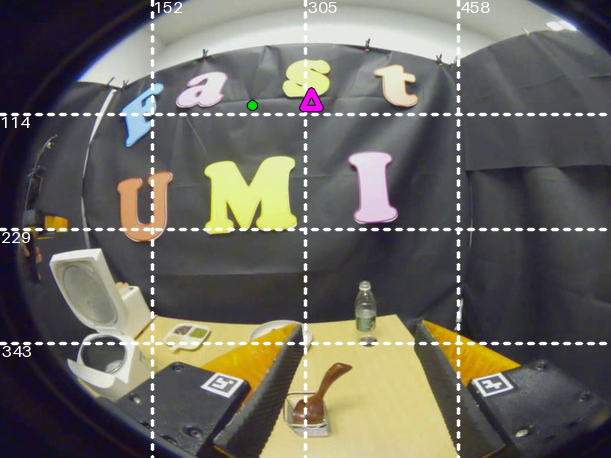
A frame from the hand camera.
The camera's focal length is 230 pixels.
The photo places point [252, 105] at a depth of 804 millimeters.
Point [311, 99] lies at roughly 818 millimeters from the camera.
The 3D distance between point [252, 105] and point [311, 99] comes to 246 millimeters.
